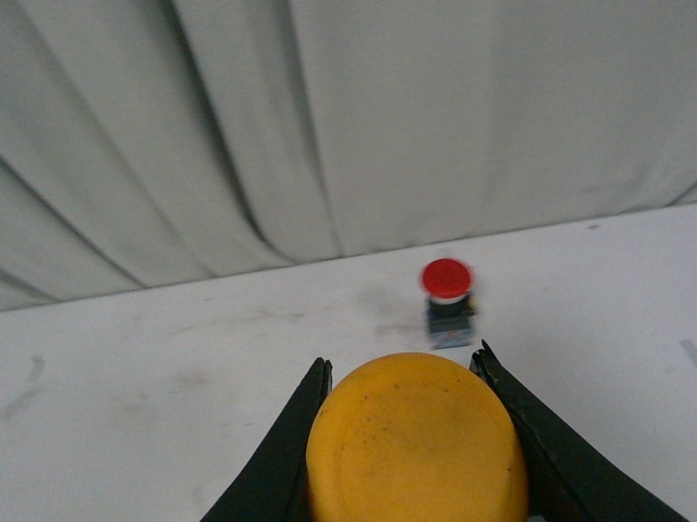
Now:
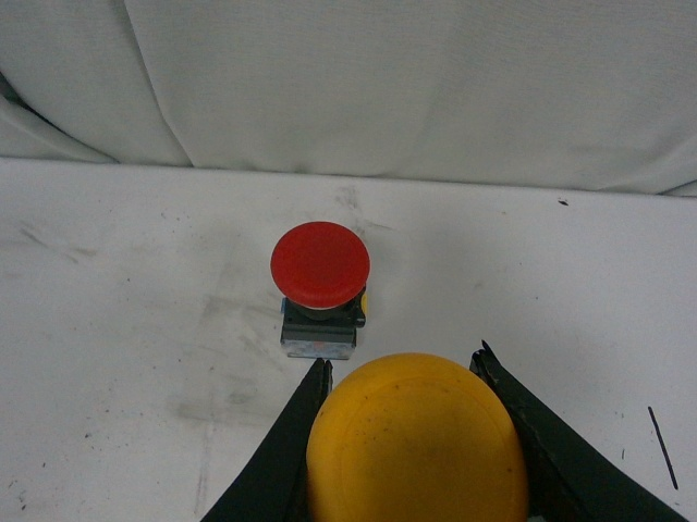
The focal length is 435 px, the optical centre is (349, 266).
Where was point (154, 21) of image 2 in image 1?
[336, 181]
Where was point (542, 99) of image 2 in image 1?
[551, 168]
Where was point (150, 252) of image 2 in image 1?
[335, 308]
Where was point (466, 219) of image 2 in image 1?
[528, 251]
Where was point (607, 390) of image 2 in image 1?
[653, 335]
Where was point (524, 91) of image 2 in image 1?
[538, 167]
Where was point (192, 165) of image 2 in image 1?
[344, 256]
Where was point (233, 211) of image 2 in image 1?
[377, 276]
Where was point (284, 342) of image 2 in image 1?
[433, 335]
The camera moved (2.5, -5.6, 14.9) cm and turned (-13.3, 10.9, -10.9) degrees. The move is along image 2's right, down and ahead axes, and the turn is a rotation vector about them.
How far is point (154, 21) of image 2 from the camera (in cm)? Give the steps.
Match in image 1: (336, 181)
Lens distortion: small
Corrected for the turn = (336, 181) rotated by (13.3, -10.9, 10.9) degrees = (276, 57)
Shift in x = 276 - 154 = 122 px
Pixels from centre = 276 - 349 = -73 px
Depth = (focal length * move right - pixels from centre * move ahead) / shift = (435 * 2.5 - (-73) * 14.9) / 122 = (1087.5 - (-1087.7)) / 122 = 2175.2 / 122 = 17.8 cm
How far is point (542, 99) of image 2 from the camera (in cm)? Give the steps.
Match in image 1: (551, 168)
Lens distortion: small
Corrected for the turn = (551, 168) rotated by (13.3, -10.9, 10.9) degrees = (492, 100)
Shift in x = 492 - 542 = -50 px
Pixels from centre = 492 - 349 = 143 px
Depth = (focal length * move right - pixels from centre * move ahead) / shift = (435 * 2.5 - 143 * 14.9) / (-50) = (1087.5 - 2130.7) / (-50) = -1043.2 / (-50) = 20.9 cm
